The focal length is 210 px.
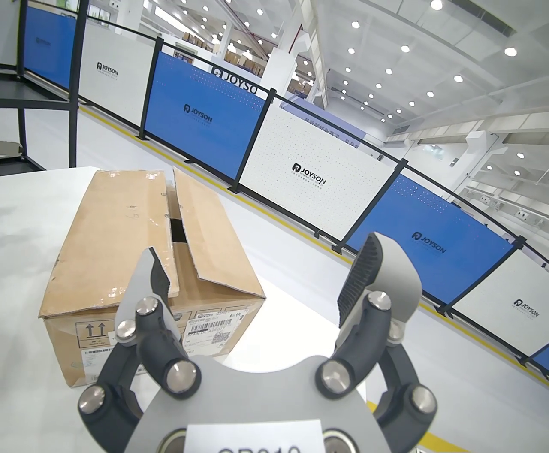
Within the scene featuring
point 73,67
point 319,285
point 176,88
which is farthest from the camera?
point 176,88

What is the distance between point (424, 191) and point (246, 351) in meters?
2.462

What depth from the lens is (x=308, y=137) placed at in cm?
221.9

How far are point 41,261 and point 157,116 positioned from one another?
2760 mm

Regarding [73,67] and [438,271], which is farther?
[438,271]

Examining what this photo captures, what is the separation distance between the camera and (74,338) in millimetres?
200

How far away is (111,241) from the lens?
248mm

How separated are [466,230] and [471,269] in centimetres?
47.7

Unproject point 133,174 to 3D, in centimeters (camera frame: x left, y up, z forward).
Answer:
(24.9, 9.4, 38.5)

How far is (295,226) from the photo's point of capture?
254.2cm

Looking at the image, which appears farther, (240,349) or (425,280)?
(425,280)

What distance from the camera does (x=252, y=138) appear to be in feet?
7.708

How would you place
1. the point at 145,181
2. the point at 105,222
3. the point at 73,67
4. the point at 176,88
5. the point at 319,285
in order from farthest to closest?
the point at 176,88 → the point at 319,285 → the point at 73,67 → the point at 145,181 → the point at 105,222

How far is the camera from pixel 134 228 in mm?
274

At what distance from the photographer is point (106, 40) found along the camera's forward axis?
2361 mm

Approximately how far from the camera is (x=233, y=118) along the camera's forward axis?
2.306 metres

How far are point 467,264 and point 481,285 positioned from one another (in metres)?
0.322

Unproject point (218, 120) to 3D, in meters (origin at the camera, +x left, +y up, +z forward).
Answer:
(0.562, 1.193, 2.357)

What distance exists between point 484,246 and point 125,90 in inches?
179.96

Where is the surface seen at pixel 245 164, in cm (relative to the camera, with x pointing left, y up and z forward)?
(26.5, 72.1, 248.3)

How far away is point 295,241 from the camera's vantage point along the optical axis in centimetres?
223.5

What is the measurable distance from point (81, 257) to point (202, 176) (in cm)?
243.5

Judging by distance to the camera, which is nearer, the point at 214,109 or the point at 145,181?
the point at 145,181
